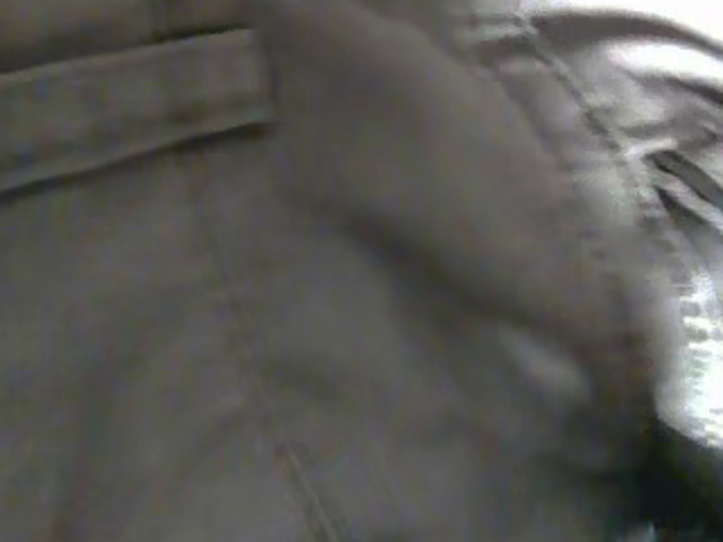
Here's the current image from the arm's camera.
For alignment with the grey cloth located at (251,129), how much vertical motion in the tool frame does the gripper need (centimeters)? Answer in JSON. Count up as positive.
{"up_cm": 3.5}

tcp to the grey cloth along the approach axis, how far
I need it in centimeters. Answer in JSON.
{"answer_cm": 2.7}

Is the target, the grey cloth, left or right of where the fingers are? Answer in JSON.
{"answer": "left"}

